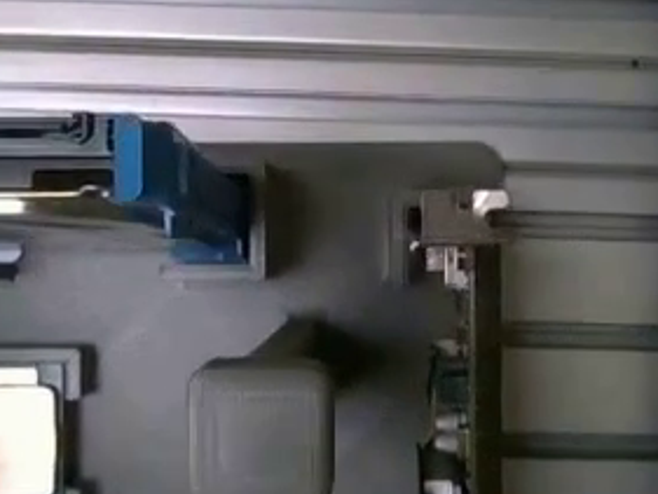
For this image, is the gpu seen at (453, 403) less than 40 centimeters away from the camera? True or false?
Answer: True.
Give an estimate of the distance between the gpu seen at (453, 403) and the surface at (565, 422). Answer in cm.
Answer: 9.4 centimeters.
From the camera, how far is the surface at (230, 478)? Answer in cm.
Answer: 18.5 centimeters.
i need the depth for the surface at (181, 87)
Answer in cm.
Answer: 33.7 centimeters.
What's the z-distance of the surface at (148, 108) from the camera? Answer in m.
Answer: 0.336 meters.
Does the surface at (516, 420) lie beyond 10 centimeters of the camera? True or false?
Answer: True.
